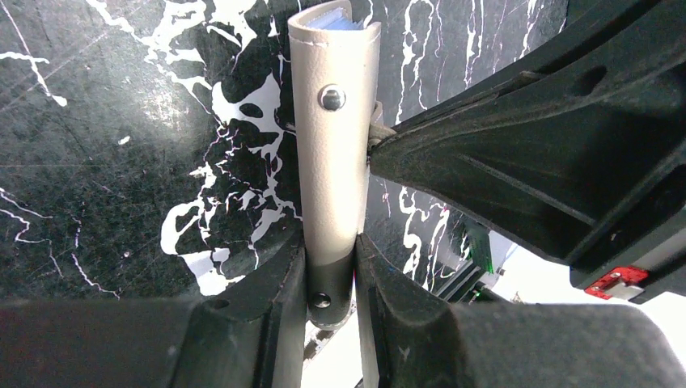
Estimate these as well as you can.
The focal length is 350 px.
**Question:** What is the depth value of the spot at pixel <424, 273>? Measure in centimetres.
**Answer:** 31.2 cm

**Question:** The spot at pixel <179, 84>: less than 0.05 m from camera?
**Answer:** No

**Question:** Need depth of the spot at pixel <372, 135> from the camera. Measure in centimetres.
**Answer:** 14.2 cm

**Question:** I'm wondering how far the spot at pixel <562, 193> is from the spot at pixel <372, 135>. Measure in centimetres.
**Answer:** 7.0 cm

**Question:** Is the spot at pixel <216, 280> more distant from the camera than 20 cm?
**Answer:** No

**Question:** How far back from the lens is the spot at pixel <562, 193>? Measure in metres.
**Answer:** 0.109 m

